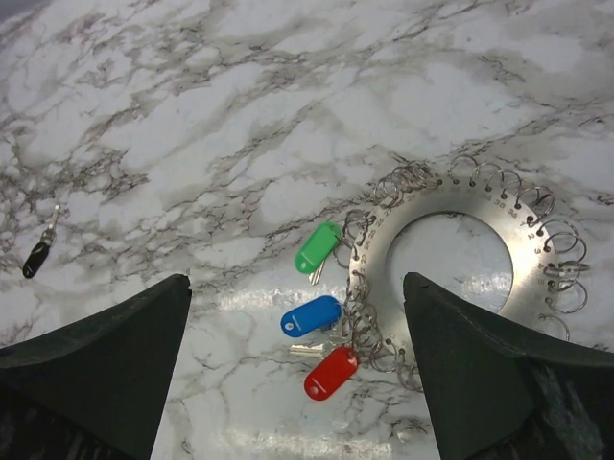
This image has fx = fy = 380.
1. Which way — right or left — should the gripper move to back off from the red-headed key at pixel (340, 364)?
Left.
2. When the blue key at pixel (318, 313) is moved to the green-tagged key at pixel (324, 239), is the motion up or down in the image?
Up.
3. Moving the red-headed key at pixel (340, 364) toward the green-tagged key at pixel (324, 239): up or down, as seen in the picture?
Up.
4. Is the green-tagged key at pixel (324, 239) to the right of the robot's fingers? Yes or no?
Yes.
5. would sliding the blue key at pixel (318, 313) to the right take it further from the gripper? Yes or no?
Yes.
